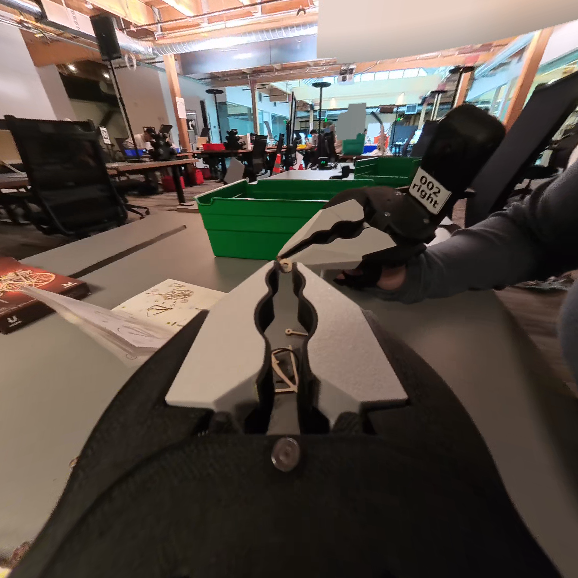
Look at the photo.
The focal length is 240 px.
Looking at the green bin near (x=259, y=222) and the grey table near (x=78, y=359), the camera sits closer to the grey table.
A string stretched from the thin wooden pin near (x=293, y=332) to the green bin near (x=259, y=222) would measure 19.6 cm.
Measured in 3D, the distance from the grey table near (x=78, y=359) to the point at (x=557, y=430) is 38.7 cm.
